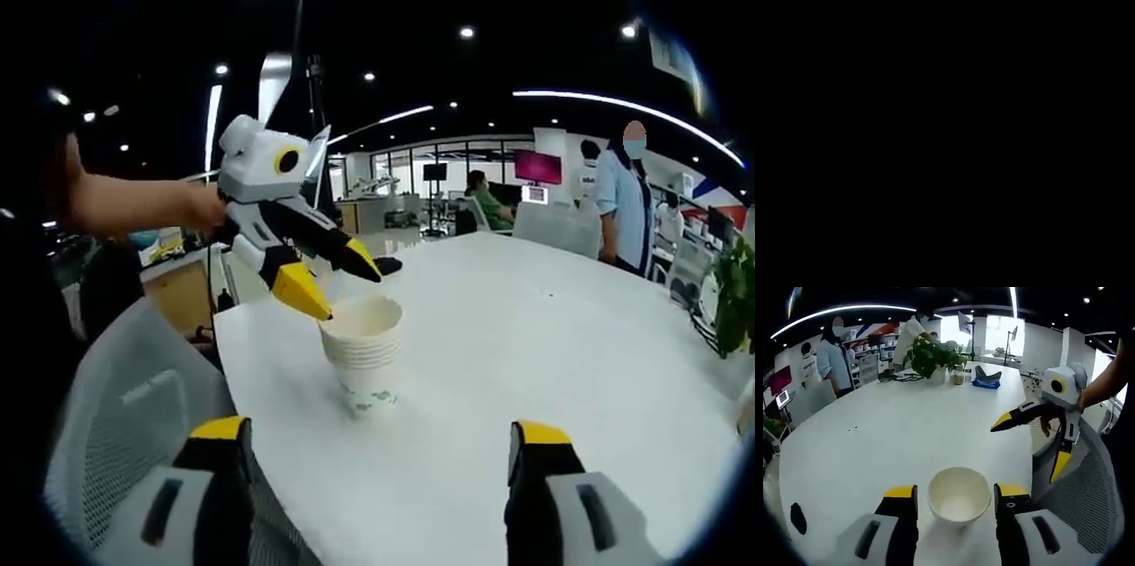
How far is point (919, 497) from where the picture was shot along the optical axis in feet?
0.762

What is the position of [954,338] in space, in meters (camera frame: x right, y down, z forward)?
(0.186, -3.786, 4.730)

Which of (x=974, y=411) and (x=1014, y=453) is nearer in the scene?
(x=1014, y=453)

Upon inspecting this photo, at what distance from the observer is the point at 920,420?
46.0 cm

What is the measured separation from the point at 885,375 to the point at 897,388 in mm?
286

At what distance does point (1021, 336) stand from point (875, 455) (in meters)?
5.764

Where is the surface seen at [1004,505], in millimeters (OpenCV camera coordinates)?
(35, 51, 68)

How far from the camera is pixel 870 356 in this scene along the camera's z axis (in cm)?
174.2

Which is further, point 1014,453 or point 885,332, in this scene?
point 885,332

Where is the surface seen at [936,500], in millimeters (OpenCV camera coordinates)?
(-15, 83, 131)

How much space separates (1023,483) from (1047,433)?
125 mm

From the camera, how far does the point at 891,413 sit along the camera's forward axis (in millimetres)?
508

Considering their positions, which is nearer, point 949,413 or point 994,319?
point 949,413

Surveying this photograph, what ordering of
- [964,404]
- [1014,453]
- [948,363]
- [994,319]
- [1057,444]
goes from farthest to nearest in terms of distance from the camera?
[994,319] → [948,363] → [964,404] → [1014,453] → [1057,444]

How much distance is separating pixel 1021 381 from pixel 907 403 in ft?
3.149

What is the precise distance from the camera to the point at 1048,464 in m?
0.261

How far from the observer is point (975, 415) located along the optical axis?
1.610 feet

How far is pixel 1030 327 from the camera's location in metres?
3.227

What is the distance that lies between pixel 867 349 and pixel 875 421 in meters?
5.171

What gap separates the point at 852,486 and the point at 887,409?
38.2cm

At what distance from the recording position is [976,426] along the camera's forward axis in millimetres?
429

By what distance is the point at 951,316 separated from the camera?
13.974 ft

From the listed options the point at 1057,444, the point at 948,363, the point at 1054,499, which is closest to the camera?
the point at 1054,499
